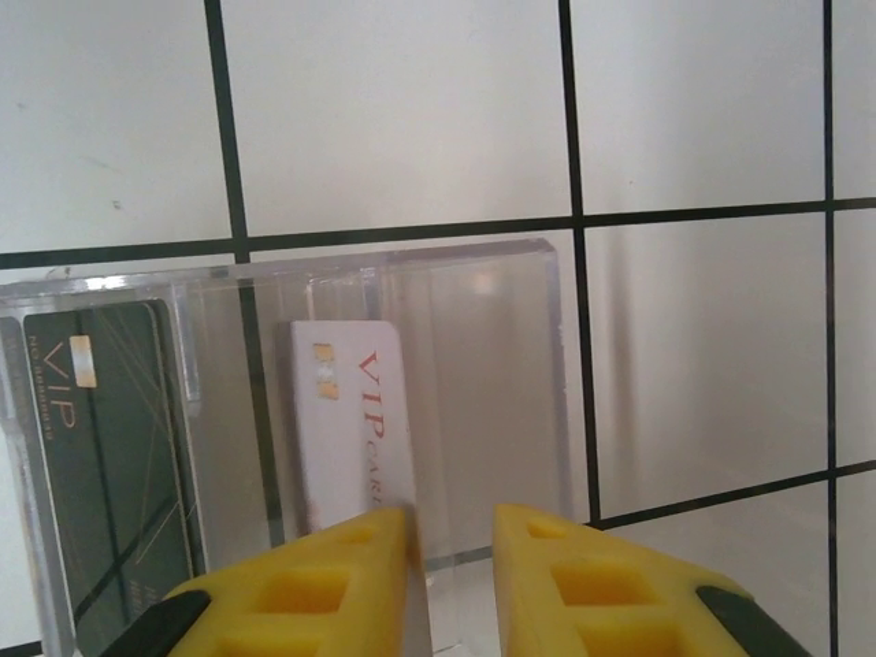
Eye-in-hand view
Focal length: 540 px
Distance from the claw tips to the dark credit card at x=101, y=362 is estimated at 7.6 cm.
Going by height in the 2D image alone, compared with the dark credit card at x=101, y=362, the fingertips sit lower.
